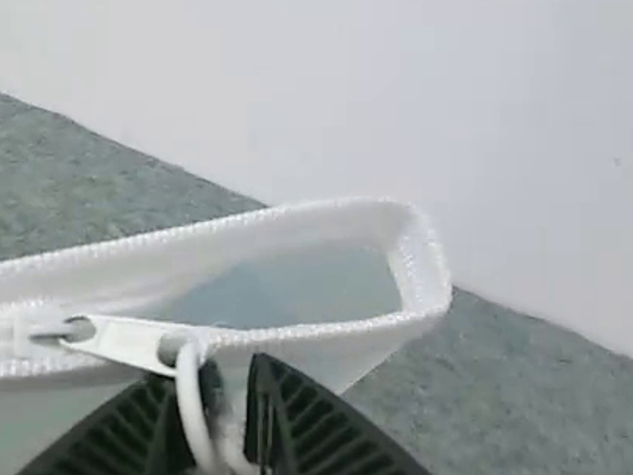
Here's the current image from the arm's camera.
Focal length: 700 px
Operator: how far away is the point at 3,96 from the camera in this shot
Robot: 54.9 cm
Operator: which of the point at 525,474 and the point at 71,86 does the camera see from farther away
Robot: the point at 71,86
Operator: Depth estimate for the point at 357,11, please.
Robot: 43.4 cm
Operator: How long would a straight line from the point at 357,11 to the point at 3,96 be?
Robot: 29.7 cm
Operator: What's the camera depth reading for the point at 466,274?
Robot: 48.5 cm
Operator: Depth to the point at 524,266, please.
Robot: 47.1 cm
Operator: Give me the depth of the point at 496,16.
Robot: 41.3 cm
